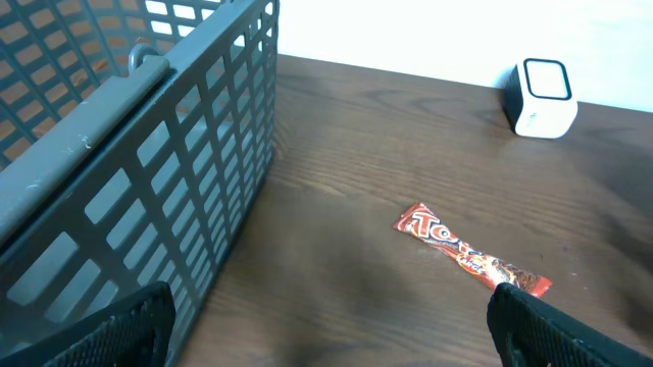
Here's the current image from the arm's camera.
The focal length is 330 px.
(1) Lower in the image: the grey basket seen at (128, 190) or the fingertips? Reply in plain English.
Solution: In the image, the fingertips appear lower than the grey basket seen at (128, 190).
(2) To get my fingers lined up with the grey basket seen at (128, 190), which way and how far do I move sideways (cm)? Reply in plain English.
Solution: Measured left/right from the fingertips, the grey basket seen at (128, 190) sits 9.4 centimetres left.
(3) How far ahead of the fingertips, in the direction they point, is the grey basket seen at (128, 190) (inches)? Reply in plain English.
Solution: Along where the gripper points, the separation between its tips and the grey basket seen at (128, 190) is 2.6 inches.
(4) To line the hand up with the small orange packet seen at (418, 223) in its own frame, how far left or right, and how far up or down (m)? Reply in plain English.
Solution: In the end effector's frame, pointing the fingers straight at the small orange packet seen at (418, 223) calls for a shift of 0.114 metres right and 0.158 metres down.
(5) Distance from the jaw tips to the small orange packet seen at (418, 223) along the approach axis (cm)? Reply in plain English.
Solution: Moving straight along its axis, the tool tip reaches the level of the small orange packet seen at (418, 223) after 28.4 centimetres.
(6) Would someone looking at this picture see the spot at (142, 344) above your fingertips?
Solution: No.
